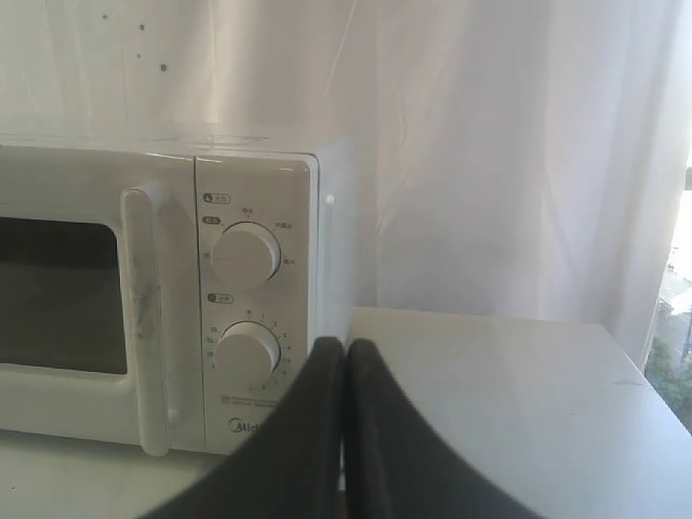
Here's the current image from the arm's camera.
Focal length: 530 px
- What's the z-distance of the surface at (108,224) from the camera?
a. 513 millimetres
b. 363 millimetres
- b
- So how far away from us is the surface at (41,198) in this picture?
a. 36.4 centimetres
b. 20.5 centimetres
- a
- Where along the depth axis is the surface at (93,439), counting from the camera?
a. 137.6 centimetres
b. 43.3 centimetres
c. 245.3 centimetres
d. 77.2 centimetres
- b
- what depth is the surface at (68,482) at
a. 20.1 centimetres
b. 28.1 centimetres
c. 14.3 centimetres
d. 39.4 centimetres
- d
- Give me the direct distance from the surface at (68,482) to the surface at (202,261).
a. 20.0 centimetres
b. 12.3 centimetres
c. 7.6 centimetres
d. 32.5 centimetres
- a
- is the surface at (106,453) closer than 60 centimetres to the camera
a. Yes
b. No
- a
